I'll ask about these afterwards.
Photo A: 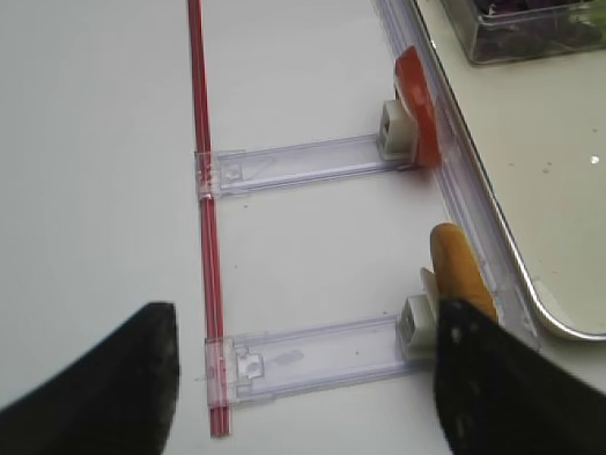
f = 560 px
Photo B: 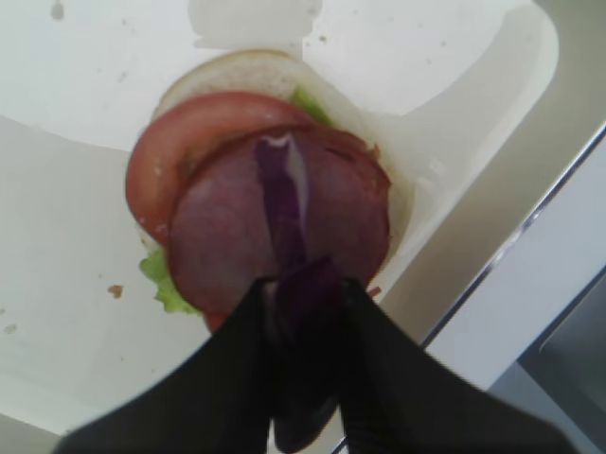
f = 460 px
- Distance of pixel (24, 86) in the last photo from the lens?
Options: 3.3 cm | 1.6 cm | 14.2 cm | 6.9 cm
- 14.2 cm
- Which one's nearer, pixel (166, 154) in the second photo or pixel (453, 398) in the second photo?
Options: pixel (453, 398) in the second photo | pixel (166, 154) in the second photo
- pixel (453, 398) in the second photo
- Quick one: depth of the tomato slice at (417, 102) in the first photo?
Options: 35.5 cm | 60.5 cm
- 35.5 cm
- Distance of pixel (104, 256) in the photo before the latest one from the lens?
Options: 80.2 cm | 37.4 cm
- 37.4 cm
